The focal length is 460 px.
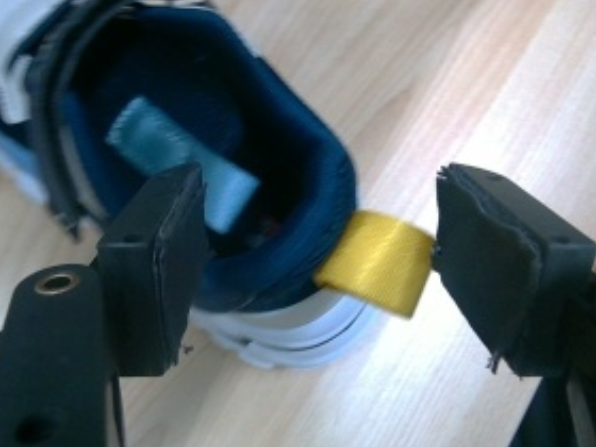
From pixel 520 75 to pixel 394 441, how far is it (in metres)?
0.192

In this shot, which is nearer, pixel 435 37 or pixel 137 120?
pixel 137 120

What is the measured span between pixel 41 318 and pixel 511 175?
22.1 cm

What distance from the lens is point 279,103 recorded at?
0.139 m

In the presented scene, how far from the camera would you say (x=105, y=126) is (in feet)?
0.466

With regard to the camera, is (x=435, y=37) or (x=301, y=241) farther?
(x=435, y=37)

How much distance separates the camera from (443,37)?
0.243 m

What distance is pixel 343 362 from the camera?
0.659ft

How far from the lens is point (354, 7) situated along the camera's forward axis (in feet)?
0.793

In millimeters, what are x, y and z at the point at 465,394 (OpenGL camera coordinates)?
(72, -74, -203)

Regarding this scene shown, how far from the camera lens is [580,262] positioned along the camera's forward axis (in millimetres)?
73

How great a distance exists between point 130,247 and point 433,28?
224 millimetres

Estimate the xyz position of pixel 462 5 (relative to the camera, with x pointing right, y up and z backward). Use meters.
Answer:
(0.090, 0.119, -0.249)

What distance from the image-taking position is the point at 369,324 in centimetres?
20.5

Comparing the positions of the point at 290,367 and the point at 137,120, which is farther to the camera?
the point at 290,367

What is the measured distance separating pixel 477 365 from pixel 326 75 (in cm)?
15.4

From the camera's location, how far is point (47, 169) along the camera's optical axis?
5.02 inches

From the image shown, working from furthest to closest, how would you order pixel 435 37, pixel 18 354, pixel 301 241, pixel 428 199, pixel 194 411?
pixel 435 37 > pixel 428 199 > pixel 194 411 > pixel 301 241 > pixel 18 354

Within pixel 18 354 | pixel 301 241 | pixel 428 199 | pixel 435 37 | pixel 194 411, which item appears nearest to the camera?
pixel 18 354

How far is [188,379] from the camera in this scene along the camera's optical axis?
0.634 feet

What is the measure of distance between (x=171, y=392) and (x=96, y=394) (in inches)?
5.92

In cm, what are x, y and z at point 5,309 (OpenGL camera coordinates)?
(-12.3, -3.6, -19.2)

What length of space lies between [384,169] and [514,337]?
149 mm
